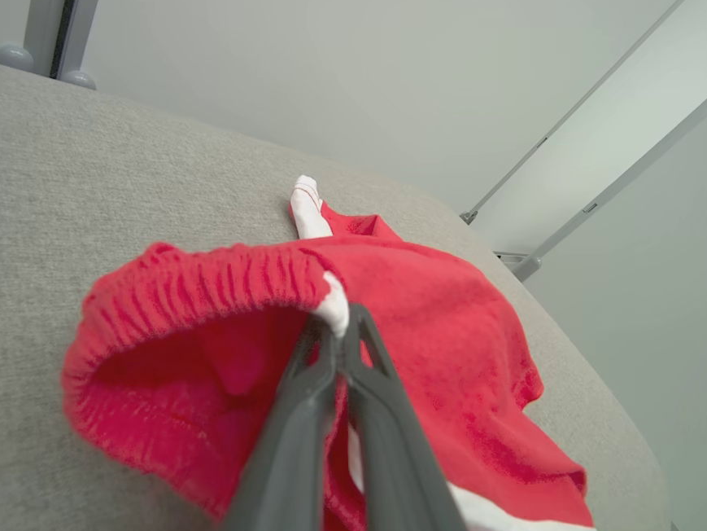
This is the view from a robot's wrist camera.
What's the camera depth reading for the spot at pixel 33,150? Around 7.4 inches.
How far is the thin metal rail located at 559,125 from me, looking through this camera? Close to 42.1 inches.
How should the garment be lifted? Pinch its edge firmly and lift slowly.
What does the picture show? A dark gripper holds the gathered edge of a red garment with white trim, lying on a grey fabric-like surface with pale panels behind it.
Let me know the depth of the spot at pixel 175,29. 20.4 inches or so.
